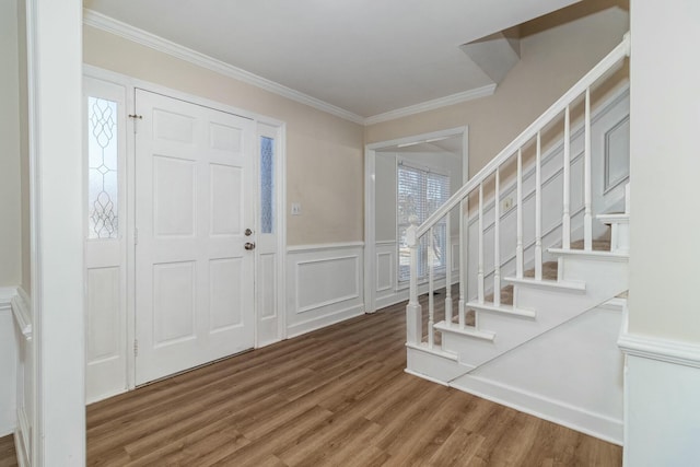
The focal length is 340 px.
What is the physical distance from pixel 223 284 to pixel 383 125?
8.16 ft

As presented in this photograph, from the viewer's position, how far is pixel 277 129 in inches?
123

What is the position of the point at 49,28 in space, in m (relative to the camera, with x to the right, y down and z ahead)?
(-0.88, -0.60, 0.99)

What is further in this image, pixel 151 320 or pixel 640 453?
pixel 151 320

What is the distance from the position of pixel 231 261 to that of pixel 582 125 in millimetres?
3060

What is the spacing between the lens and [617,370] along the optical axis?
5.59 ft

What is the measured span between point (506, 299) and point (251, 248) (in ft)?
6.72

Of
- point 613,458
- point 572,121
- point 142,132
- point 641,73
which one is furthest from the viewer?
point 572,121

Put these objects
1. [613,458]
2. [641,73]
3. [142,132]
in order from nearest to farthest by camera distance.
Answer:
[641,73] < [613,458] < [142,132]

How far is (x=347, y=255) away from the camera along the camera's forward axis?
3900 mm

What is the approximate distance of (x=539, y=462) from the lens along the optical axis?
61.9 inches

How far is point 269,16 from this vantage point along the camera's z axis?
206 cm

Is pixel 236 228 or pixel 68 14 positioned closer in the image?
pixel 68 14

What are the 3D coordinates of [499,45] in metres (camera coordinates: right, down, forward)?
(1.23, -1.55, 2.76)

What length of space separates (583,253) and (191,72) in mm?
2853

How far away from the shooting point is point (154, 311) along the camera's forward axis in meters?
2.37

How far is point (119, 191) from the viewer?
2191 mm

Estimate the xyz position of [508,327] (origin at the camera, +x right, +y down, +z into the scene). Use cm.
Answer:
(96, 57, 203)

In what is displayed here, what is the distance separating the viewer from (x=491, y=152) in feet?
10.3

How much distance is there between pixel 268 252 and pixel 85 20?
1.98 meters

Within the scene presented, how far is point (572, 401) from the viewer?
1.83 m

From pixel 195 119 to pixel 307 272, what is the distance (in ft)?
5.68

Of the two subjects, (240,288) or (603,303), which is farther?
(240,288)
